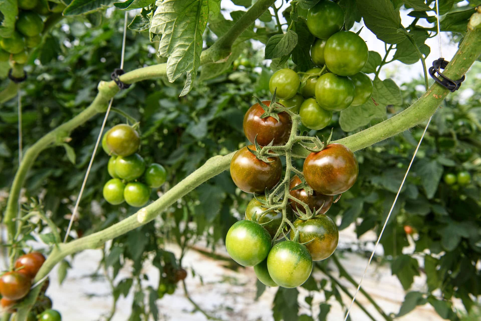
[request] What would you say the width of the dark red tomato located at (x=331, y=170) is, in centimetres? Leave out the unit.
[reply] 4.0
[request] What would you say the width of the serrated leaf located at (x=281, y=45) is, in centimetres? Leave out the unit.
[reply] 2.1
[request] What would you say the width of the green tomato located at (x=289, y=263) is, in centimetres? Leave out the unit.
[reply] 3.4
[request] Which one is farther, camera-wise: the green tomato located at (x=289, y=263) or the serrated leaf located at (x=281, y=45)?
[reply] serrated leaf
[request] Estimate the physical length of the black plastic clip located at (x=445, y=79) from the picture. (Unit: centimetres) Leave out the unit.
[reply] 2.8
